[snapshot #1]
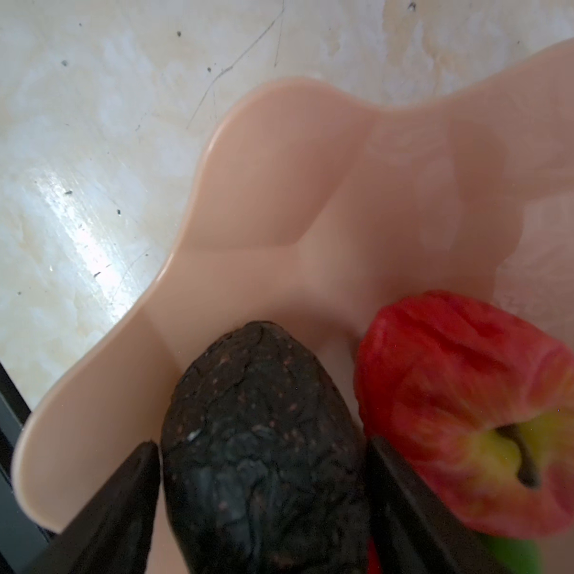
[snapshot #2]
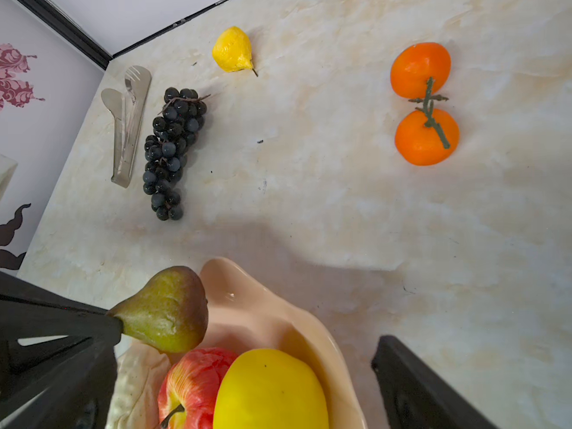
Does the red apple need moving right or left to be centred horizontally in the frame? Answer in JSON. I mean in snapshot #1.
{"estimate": "left"}

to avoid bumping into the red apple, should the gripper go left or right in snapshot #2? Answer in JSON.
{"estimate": "right"}

